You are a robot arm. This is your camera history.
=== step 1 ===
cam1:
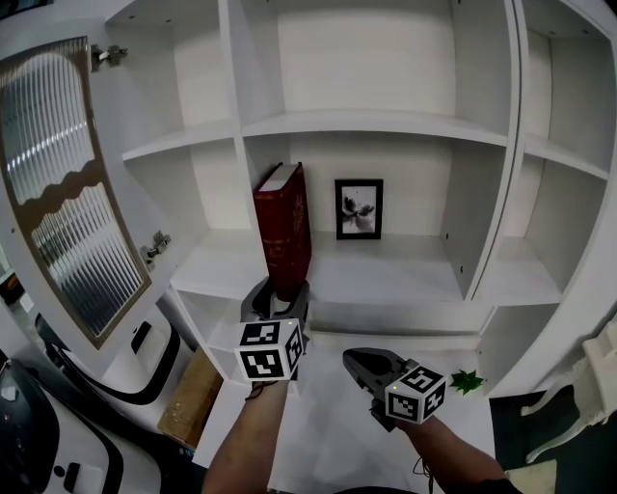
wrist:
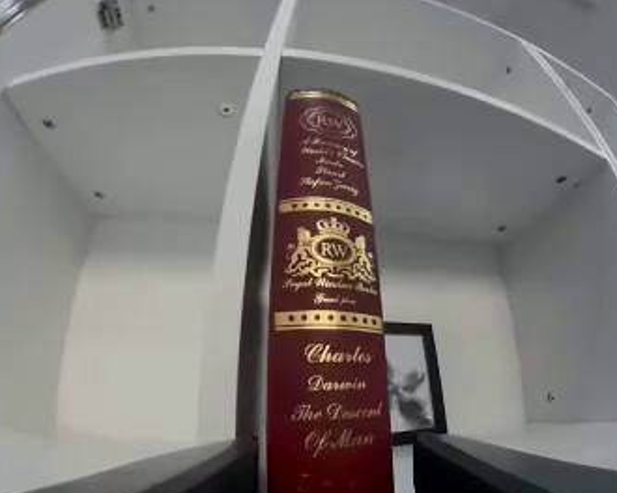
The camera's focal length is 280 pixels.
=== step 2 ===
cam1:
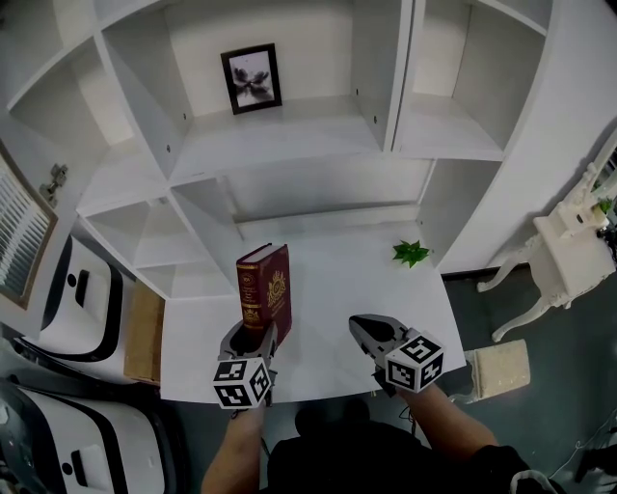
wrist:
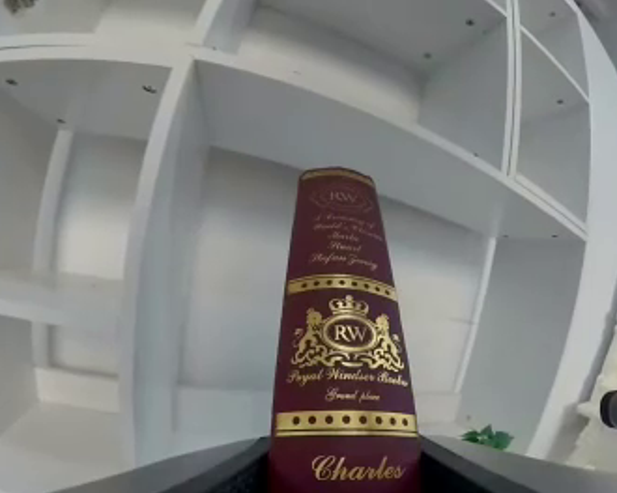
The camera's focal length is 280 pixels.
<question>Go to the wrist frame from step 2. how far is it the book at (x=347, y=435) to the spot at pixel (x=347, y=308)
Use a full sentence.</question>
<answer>The distance from the book at (x=347, y=435) to the spot at pixel (x=347, y=308) is 1.8 inches.</answer>
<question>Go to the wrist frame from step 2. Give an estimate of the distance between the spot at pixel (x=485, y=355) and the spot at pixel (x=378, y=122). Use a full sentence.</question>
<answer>The Euclidean distance from the spot at pixel (x=485, y=355) to the spot at pixel (x=378, y=122) measures 24.1 inches.</answer>
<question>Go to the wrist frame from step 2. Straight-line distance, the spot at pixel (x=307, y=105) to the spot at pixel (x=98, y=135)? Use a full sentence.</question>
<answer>As the crow flies, the spot at pixel (x=307, y=105) to the spot at pixel (x=98, y=135) is 16.1 inches.</answer>
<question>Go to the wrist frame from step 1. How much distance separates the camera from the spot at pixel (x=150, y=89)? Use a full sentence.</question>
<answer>The depth of the spot at pixel (x=150, y=89) is 9.3 inches.</answer>
